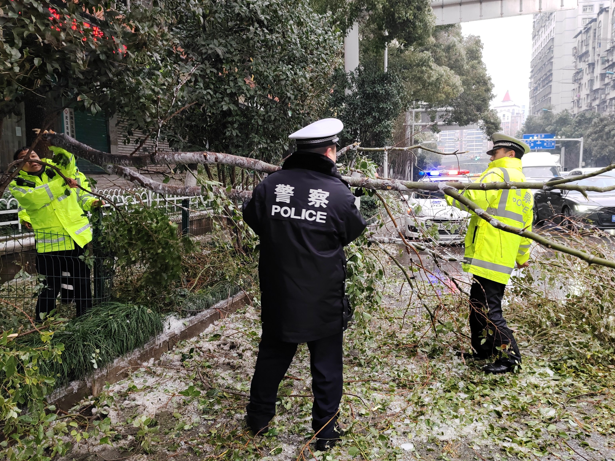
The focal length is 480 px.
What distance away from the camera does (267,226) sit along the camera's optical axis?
9.81ft

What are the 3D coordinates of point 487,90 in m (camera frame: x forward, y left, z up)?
(32.92, -12.22, 9.53)

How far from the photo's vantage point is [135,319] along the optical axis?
4.26 meters

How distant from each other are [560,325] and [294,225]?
141 inches

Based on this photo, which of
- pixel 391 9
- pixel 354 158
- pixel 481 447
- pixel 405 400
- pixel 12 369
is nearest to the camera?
pixel 12 369

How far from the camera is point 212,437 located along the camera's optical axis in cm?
322

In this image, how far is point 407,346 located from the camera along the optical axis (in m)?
4.87

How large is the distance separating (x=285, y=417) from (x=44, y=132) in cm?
272

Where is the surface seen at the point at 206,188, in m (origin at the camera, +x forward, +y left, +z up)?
(3.83, 0.81, 0.33)

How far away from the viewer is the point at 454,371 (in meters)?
4.31

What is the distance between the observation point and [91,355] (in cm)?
362

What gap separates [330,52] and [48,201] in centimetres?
535

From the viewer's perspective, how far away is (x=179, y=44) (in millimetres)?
5384

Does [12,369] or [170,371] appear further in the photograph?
[170,371]

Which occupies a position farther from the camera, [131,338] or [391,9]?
[391,9]

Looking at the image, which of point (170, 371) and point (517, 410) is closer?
point (517, 410)

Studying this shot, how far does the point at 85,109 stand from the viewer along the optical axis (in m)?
3.69

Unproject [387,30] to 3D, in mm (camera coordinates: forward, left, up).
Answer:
(14353, -2354, 5905)

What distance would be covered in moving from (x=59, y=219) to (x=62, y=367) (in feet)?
4.71

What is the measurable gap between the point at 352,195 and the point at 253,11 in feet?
12.8

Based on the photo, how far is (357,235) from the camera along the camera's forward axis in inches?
119

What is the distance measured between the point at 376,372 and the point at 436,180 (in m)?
1.79

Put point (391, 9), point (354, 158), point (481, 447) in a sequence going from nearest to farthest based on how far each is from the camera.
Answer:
point (481, 447), point (354, 158), point (391, 9)
